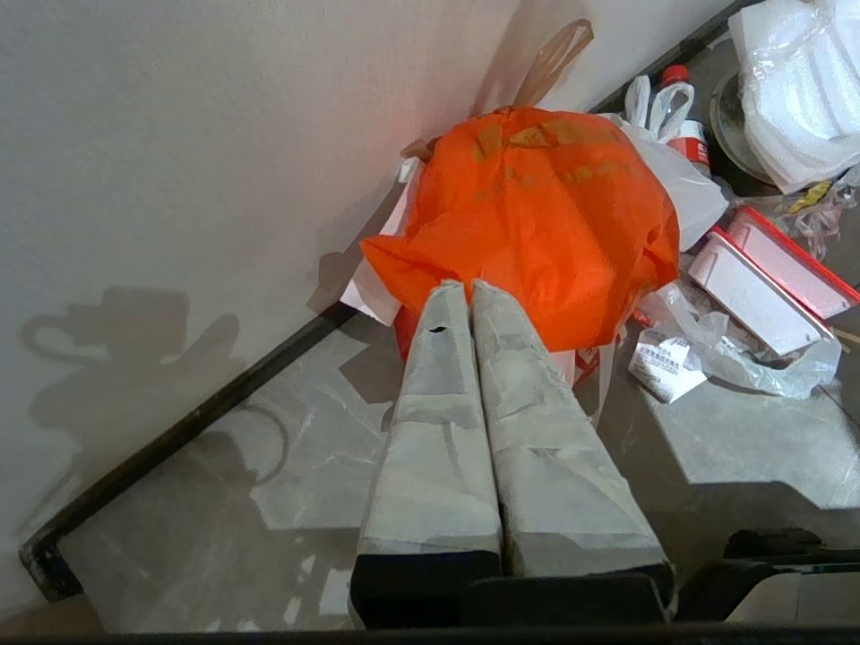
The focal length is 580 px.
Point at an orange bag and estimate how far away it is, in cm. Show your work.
Pixel: (541, 209)
Opposite edges: (437, 145), (619, 324)
Size in the image = sqrt((619 - 437)^2 + (324 - 145)^2) = 255 px
Real size: about 19.4 cm
Depth = focal length * real size / size in the image = 580 * 19.4 / 255 = 44.1 cm
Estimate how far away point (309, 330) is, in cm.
67.9
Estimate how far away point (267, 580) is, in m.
0.642
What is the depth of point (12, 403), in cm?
41.0
